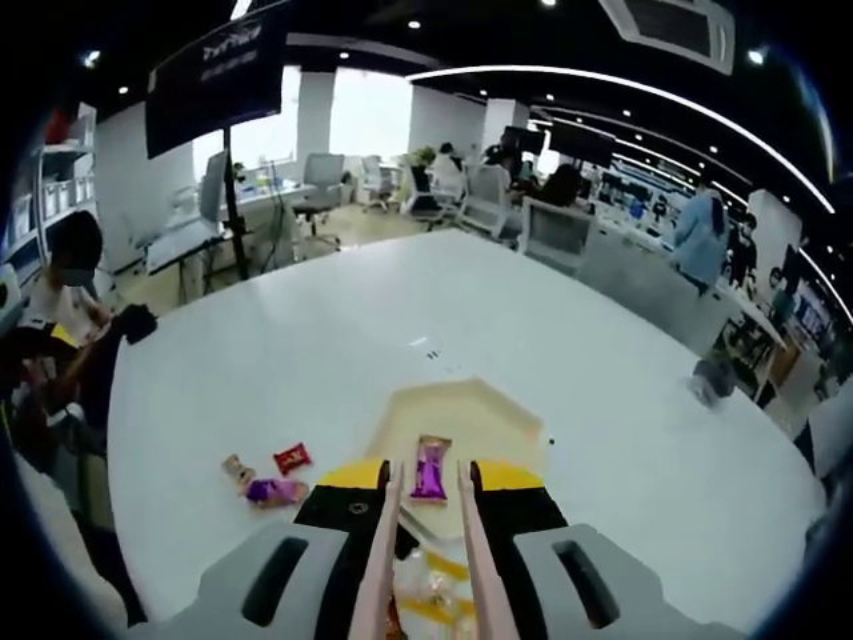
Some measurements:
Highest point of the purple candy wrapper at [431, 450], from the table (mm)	22
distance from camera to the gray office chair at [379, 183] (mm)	4001
